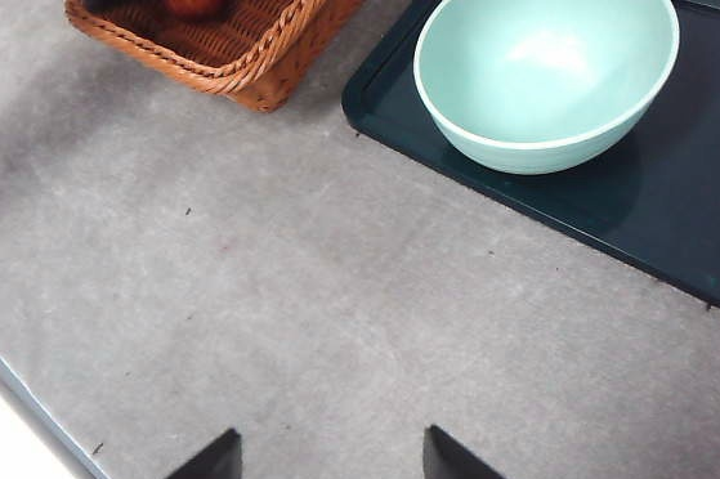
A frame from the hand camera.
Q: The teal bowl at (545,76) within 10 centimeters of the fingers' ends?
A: No
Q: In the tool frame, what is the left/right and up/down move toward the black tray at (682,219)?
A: 17.2 centimeters right, 0.9 centimeters up
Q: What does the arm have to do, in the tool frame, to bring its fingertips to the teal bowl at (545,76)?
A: 12.4 centimeters right, 7.5 centimeters up, 25.6 centimeters forward
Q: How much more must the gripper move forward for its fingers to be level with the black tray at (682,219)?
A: 17.8 centimeters
